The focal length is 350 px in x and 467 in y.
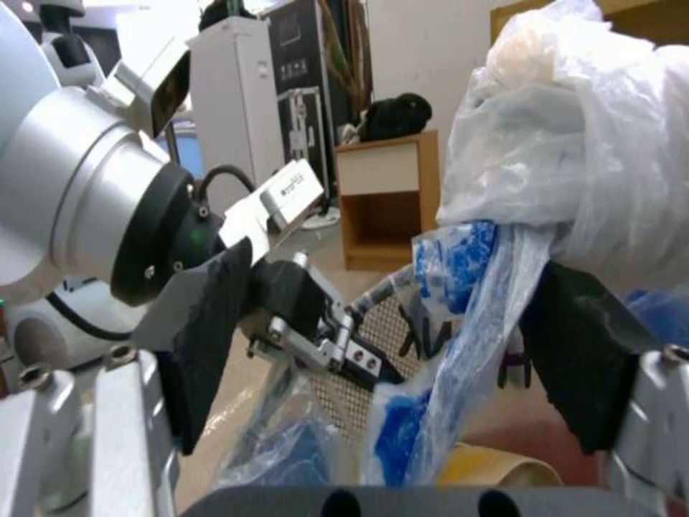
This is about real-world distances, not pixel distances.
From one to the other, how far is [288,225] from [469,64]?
2.112m

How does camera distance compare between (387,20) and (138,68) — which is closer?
(138,68)

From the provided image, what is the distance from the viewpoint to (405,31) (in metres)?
2.212

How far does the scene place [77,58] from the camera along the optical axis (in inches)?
45.53

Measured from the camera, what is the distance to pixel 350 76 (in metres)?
2.919

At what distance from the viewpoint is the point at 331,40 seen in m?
2.848

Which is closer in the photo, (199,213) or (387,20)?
(199,213)

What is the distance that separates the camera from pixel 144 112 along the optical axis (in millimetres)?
202

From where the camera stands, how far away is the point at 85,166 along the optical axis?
0.174 metres

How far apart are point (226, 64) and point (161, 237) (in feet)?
7.357

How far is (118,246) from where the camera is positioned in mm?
178

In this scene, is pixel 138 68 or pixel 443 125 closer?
pixel 138 68

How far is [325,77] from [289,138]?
0.530 m

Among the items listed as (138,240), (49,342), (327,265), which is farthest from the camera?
(327,265)

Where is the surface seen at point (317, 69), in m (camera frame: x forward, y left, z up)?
(2.858, 0.212, 1.160)

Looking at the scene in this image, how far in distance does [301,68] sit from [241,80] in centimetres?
95.0

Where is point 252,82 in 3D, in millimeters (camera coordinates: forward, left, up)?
(2178, 561, 824)

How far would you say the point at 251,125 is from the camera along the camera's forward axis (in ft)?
7.157

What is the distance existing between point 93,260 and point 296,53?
10.022 feet

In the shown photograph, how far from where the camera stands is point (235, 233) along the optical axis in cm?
20.7

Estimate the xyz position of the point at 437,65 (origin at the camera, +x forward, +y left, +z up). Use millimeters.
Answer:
(2140, -570, 886)

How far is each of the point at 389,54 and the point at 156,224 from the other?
7.821ft

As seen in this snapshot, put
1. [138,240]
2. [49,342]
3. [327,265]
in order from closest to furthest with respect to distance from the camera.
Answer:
[138,240], [49,342], [327,265]
